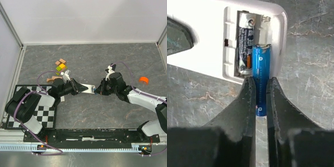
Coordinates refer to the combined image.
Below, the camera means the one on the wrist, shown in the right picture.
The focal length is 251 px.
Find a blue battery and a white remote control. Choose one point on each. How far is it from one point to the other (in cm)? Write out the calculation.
Blue battery: pixel (261, 65), depth ~ 13.8 cm
White remote control: pixel (189, 20), depth ~ 14.9 cm
Offset in the image plane ~ 5.0 cm
Depth offset = 14.9 - 13.8 = 1.1 cm
Straight-line distance = sqrt(offset in the image plane**2 + depth offset**2) = sqrt(5.0**2 + 1.1**2) = 5.1 cm
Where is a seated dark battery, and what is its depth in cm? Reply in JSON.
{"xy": [246, 38], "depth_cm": 14.5}
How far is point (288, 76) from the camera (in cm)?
23.2
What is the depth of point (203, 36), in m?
0.15
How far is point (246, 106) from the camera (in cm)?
9.7
